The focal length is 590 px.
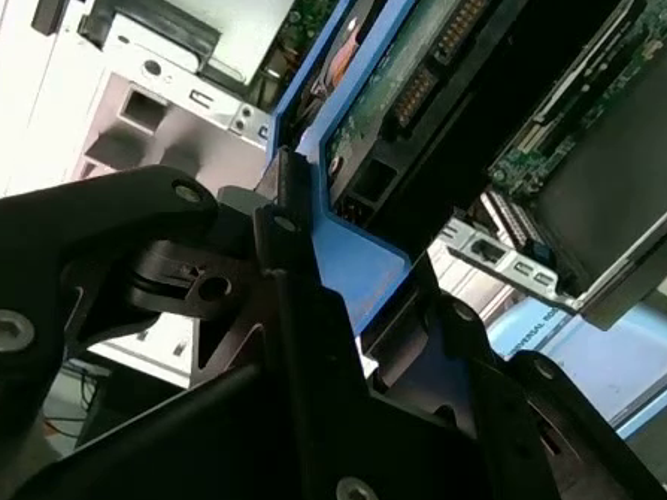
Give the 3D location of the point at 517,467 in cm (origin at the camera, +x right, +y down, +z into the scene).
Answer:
(2.7, 3.2, 8.7)

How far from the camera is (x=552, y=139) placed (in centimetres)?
46.5

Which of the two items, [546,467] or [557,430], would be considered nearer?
[546,467]

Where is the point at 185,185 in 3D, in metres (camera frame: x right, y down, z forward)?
(-0.029, -0.012, 0.114)

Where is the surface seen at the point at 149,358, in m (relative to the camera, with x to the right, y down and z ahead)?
(-0.189, 0.112, 0.600)

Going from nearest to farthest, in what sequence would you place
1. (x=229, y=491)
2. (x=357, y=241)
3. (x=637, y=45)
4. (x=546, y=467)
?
(x=229, y=491)
(x=546, y=467)
(x=357, y=241)
(x=637, y=45)

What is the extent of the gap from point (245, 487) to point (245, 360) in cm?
2.9

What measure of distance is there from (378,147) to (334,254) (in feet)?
0.086

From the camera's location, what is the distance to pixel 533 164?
18.85 inches

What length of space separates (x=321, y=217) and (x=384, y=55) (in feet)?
0.155

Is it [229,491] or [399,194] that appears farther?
[399,194]

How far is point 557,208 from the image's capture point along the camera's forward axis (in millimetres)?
461

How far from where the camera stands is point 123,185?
0.103 m

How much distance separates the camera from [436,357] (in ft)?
0.392

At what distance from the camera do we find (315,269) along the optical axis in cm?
11.1

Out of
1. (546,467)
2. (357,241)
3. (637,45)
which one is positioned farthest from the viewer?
(637,45)

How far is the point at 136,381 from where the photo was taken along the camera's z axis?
135.9cm

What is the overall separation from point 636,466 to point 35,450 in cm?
9.9

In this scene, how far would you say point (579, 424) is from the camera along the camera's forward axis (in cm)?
11.4

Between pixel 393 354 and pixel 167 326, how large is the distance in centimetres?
48.0

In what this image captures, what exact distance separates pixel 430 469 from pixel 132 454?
4.0cm

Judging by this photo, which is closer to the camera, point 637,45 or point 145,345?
point 637,45

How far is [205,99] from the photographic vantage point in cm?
28.5
